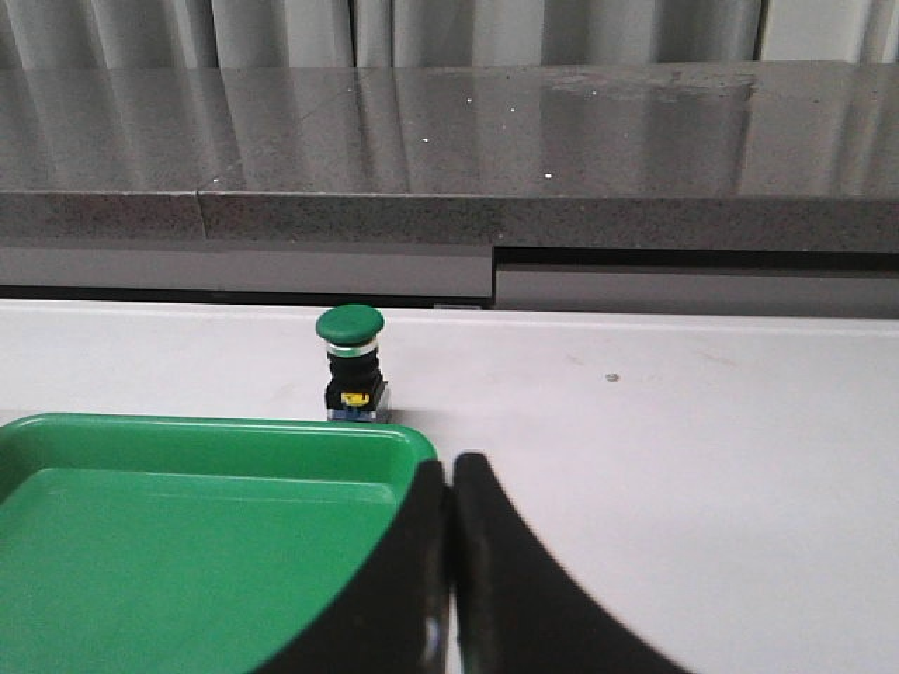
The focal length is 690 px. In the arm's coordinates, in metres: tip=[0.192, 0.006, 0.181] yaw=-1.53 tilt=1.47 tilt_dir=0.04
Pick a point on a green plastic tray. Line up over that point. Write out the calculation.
Green plastic tray: at (170, 544)
Going straight down, the gripper lands: below the image
Gap right in the image ≈ -0.143 m
Gap up in the image ≈ 0.169 m
Image right, in the arm's axes = (cos(yaw), sin(yaw)) = (cos(-1.53), sin(-1.53)) = (0.041, -0.999)
Image up, in the arm's axes = (-sin(yaw), cos(yaw)) = (0.999, 0.041)
Move = gap right × image right + gap up × image up = -0.143 × (0.041, -0.999) + 0.169 × (0.999, 0.041) = (0.163, 0.150) m
Target = tip + move = (0.192, 0.006) + (0.163, 0.150) = (0.355, 0.156) m
Length of the move = √(0.163² + 0.150²) = 0.222 m
Lined up before moving (within 0.02 m)? 0.222 ≥ 0.02, so no
